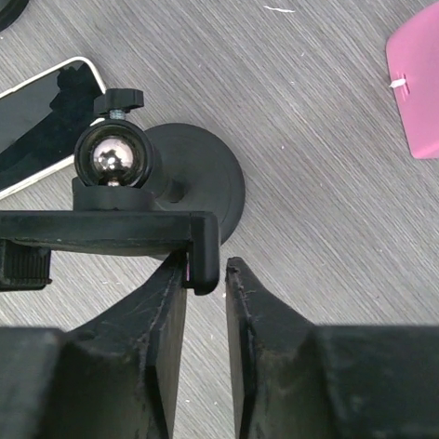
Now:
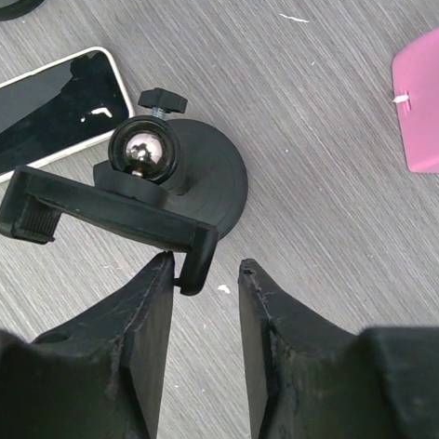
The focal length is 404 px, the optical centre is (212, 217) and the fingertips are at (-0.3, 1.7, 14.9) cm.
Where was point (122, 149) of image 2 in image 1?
[89, 161]
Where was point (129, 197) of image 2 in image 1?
[111, 210]
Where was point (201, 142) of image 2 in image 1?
[191, 146]
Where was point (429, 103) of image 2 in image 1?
[427, 85]
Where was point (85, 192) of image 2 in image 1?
[63, 219]
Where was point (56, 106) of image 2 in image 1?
[42, 121]
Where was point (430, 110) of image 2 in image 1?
[429, 92]
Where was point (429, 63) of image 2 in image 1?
[424, 43]
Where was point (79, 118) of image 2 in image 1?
[66, 131]
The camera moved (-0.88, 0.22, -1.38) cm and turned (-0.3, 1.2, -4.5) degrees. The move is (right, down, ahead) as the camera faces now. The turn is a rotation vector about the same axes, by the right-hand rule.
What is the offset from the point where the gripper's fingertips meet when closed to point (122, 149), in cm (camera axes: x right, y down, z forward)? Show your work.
In image 1: (89, 161)
Lens distortion: small
With the camera's turn undone = (89, 161) rotated by (0.3, -1.2, 4.5) degrees = (85, 149)
Disparity in x = 85 - 122 = -37 px
Pixels from centre = 85 - 212 = -127 px
Depth = (focal length * move right - pixels from centre * move ahead) / disparity = (404 * (-0.88) - (-127) * (-1.38)) / (-37) = (-355.52 - 175.26) / (-37) = -530.78 / (-37) = 14.3 cm
Right of the camera = (x - centre x) * depth / focal length = (122 - 212) * 14.3 / 404 = -3.2 cm
Down from the camera = (y - centre y) * depth / focal length = (149 - 217) * 14.3 / 404 = -2.4 cm
Offset = (right, down, depth) - fingertips = (-3.2, -2.4, 14.3) - (-0.3, 1.7, 14.9) = (-2.9, -4.1, -0.6) cm
Would closing now pinch that exact spot? no
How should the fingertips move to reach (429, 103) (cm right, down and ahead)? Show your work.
In image 1: (427, 85)
Lens distortion: small
With the camera's turn undone = (427, 85) rotated by (0.3, -1.2, 4.5) degrees = (426, 101)
Disparity in x = 426 - 429 = -3 px, too small to triangulate
Estimated depth: about 30.7 cm
Right of the camera: about 16.7 cm
Down from the camera: about -8.8 cm
Offset = (right, down, depth) - fingertips = (16.7, -8.8, 30.7) - (-0.3, 1.7, 14.9) = (17.0, -10.5, 15.8) cm
Would closing now pinch that exact spot? no
